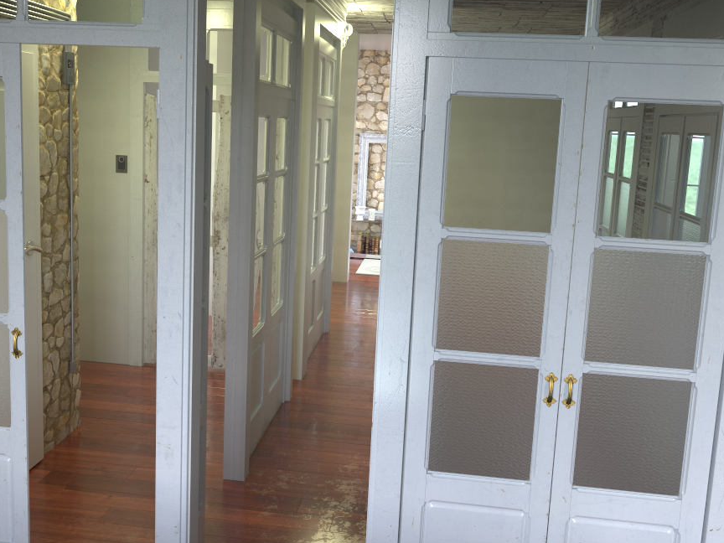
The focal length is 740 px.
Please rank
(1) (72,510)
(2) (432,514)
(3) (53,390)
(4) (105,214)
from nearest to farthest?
(2) (432,514)
(1) (72,510)
(3) (53,390)
(4) (105,214)

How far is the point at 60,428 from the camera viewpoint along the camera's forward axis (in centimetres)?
443

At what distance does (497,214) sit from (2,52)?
1.83 meters

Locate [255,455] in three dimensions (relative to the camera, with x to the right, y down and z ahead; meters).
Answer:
(-0.62, 1.08, 4.41)

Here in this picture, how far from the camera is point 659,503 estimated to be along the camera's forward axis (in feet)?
8.58

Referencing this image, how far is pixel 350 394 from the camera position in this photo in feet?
17.9

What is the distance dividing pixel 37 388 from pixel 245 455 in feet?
3.93

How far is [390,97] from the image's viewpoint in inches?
96.6

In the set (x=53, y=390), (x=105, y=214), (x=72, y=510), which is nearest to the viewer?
(x=72, y=510)

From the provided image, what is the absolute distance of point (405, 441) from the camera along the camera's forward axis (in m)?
2.70

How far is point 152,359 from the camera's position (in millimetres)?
5829

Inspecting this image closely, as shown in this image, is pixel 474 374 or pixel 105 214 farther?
pixel 105 214

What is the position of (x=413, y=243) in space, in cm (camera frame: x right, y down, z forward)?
(17, -10, 253)

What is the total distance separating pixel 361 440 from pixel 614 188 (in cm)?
273

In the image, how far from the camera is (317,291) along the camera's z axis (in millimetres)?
6396

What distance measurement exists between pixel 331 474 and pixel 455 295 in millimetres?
2020

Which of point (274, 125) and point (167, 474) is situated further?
point (274, 125)

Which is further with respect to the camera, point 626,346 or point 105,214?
point 105,214

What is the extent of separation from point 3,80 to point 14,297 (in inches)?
31.1

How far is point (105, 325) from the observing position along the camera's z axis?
5.79 metres

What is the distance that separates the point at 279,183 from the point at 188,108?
9.39 ft

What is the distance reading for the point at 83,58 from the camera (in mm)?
5397

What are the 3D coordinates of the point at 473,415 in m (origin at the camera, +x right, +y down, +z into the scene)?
(0.39, 0.50, 2.65)
